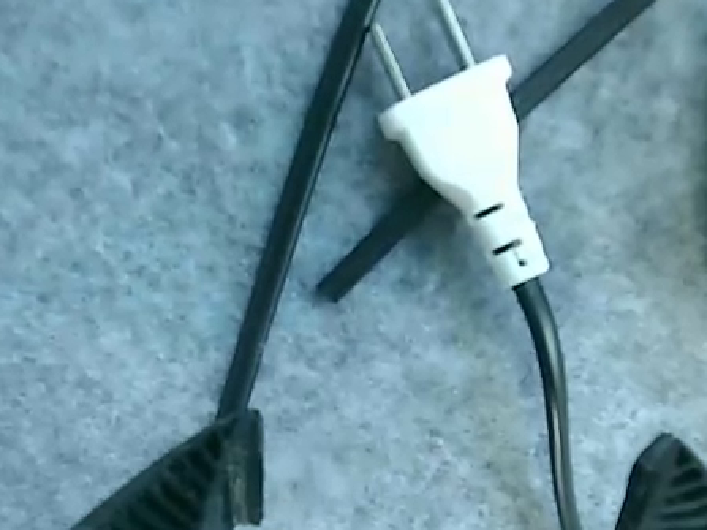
[request] What's the z-distance of the spot at [359, 522] from the camera?
[reply] Estimated at 142 millimeters.
[request] Distance of the spot at [342, 113] from the lens?
[reply] Its depth is about 136 millimeters.
[request] Tell me if the spot at [238, 329] is nearer to the camera than 250 millimeters. True or false?
[reply] true
[request] How far does the camera sit from the spot at [307, 206]?
[reply] I'd say 136 millimeters.
